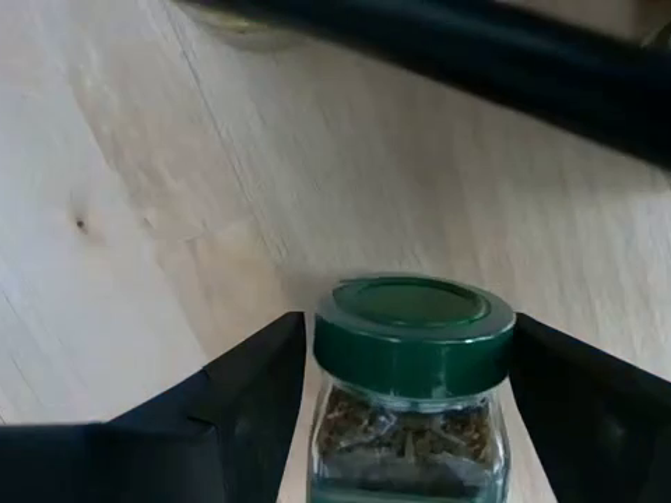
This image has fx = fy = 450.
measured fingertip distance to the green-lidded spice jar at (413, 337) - 2 centimetres
